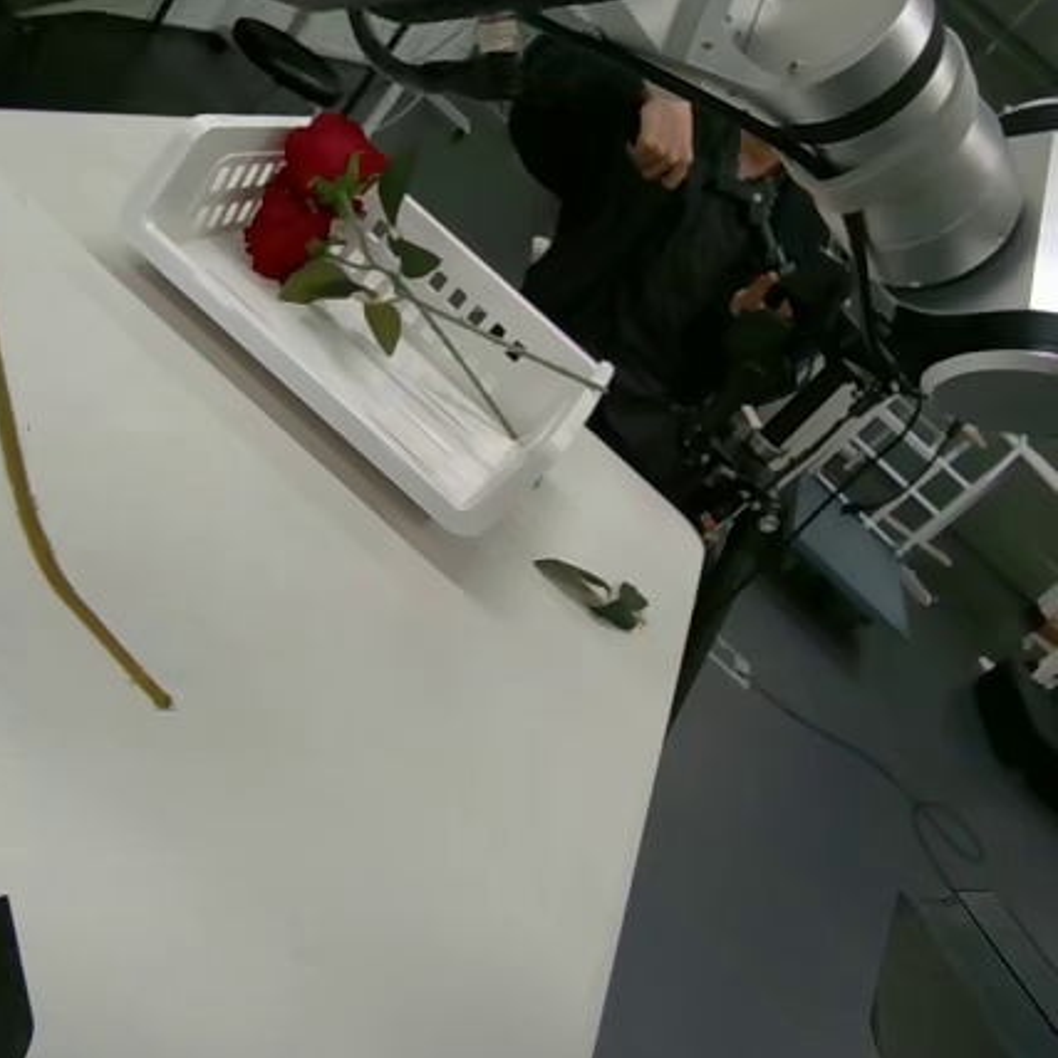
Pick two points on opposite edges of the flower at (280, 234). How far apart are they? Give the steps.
Physical size: about 7.5 cm
Endpoints: (255, 271), (304, 200)
Size in the image = sqrt((304 - 255)^2 + (271 - 200)^2) = 86 px
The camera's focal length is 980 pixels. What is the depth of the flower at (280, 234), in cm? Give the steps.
Depth = focal length * physical size / size in the image = 980 * 7.5 / 86 = 85.5 cm
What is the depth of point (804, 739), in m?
2.702
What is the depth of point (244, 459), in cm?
65.6
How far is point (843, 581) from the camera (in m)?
3.399
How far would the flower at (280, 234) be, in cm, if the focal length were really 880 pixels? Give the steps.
Depth = focal length * physical size / size in the image = 880 * 7.5 / 86 = 76.7 cm
